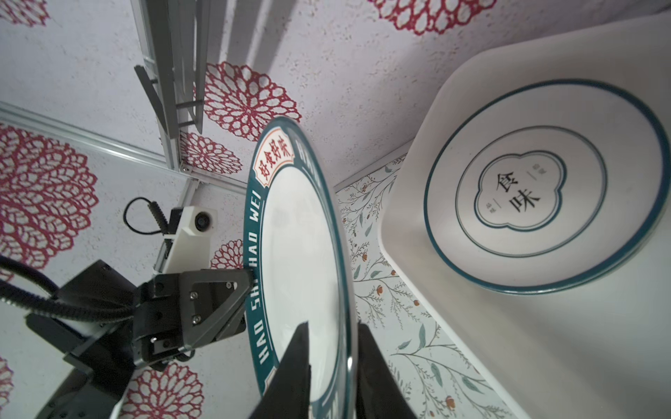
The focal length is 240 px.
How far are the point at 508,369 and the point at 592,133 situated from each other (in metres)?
0.185

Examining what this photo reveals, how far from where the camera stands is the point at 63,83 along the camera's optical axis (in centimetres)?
46.0

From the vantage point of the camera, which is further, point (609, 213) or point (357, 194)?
point (357, 194)

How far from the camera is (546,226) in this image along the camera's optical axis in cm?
19.3

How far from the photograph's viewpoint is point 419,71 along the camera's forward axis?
0.343 m

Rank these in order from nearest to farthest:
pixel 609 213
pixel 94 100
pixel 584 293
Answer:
pixel 609 213
pixel 584 293
pixel 94 100

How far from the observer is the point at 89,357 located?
0.222 m

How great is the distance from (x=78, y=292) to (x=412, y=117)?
0.488 metres

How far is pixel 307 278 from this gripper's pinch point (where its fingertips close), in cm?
5.9

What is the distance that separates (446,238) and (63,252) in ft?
2.810

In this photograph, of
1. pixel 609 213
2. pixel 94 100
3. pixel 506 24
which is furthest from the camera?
pixel 94 100

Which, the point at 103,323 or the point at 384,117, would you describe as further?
the point at 384,117

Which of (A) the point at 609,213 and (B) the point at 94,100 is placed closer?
(A) the point at 609,213

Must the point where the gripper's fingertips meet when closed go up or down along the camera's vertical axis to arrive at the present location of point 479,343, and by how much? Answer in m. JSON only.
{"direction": "down", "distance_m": 0.064}

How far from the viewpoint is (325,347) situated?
12.6cm

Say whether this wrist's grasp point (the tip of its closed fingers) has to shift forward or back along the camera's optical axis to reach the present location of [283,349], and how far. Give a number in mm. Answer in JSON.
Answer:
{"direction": "forward", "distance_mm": 83}

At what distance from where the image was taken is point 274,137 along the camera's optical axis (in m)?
0.149

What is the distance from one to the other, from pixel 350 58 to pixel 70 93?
0.592 metres

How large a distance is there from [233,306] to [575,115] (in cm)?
32.6

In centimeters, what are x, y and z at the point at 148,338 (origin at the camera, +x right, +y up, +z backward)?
(-15.7, -10.5, -19.9)

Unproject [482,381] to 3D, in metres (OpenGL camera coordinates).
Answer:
(0.153, -0.169, -0.240)

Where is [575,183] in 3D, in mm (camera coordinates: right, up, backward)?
(191, 16, -184)

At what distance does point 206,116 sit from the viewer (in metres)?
0.502

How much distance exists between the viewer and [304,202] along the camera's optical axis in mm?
144

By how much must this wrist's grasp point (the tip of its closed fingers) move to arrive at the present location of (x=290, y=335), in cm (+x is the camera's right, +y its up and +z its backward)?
(-3.2, -3.8, -7.6)

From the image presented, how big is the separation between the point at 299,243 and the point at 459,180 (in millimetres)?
215

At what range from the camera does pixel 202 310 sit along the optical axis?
21.5 centimetres
